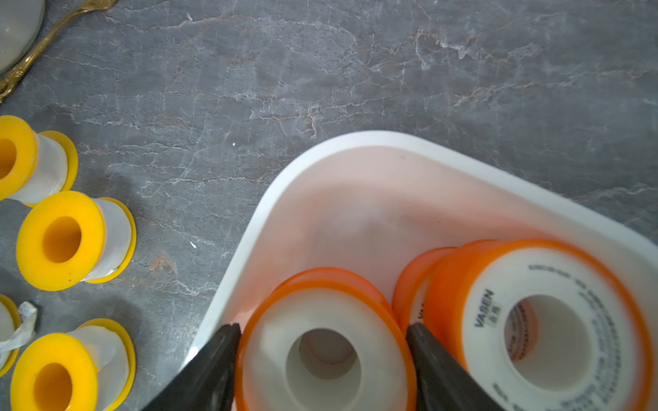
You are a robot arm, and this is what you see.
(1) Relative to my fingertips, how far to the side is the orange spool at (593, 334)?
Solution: Relative to the jaws, the side-to-side position of the orange spool at (593, 334) is 9.9 centimeters right.
